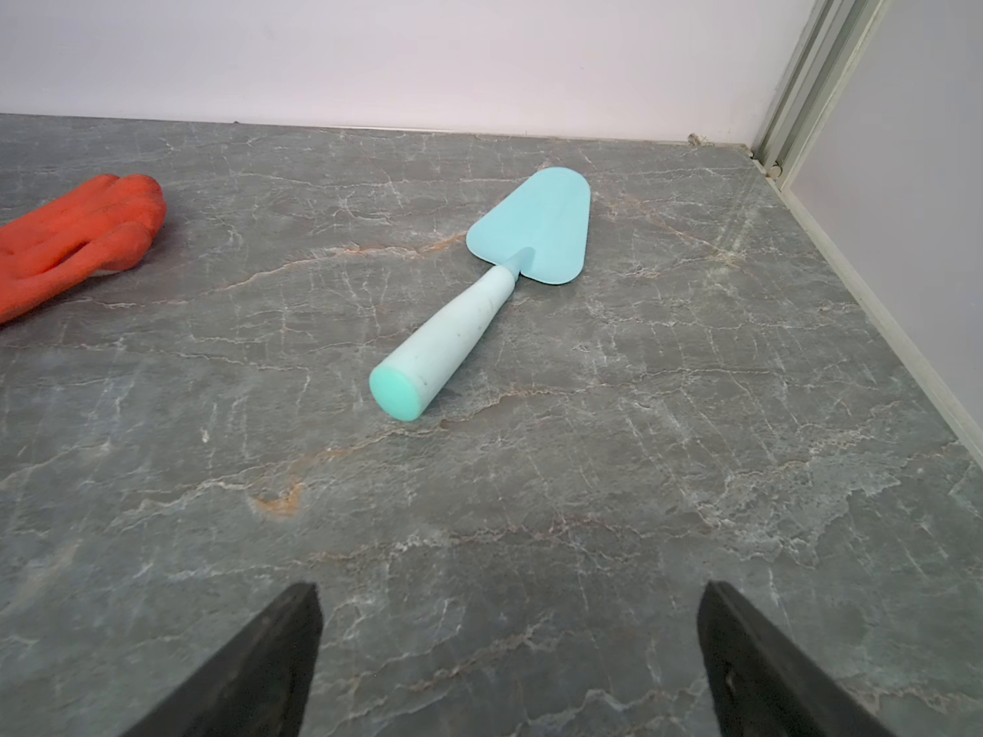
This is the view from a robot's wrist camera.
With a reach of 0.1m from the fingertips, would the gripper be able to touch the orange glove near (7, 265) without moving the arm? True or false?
false

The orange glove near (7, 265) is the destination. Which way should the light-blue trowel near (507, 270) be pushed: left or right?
left

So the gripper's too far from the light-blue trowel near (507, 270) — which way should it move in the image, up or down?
up

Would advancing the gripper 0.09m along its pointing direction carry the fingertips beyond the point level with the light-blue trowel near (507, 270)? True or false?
false

